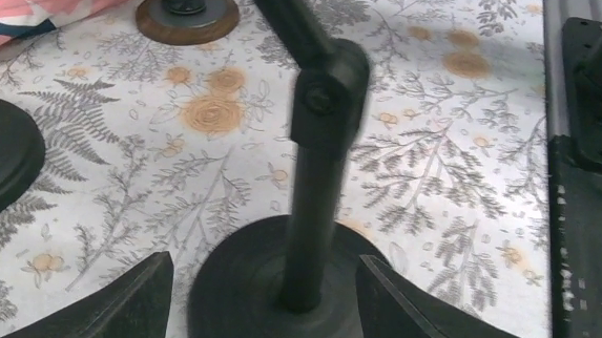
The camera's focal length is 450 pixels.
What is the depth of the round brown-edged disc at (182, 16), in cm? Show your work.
Physical size ≈ 9.2 cm
Edge pixels: (136, 16), (239, 16)
Size in pixels = 239 - 136 = 103 px
Depth = focal length · physical size / size in pixels = 450 · 9.2 / 103 = 40.2 cm
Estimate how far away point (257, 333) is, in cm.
21.5
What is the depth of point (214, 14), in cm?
40.4
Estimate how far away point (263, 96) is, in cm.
34.7
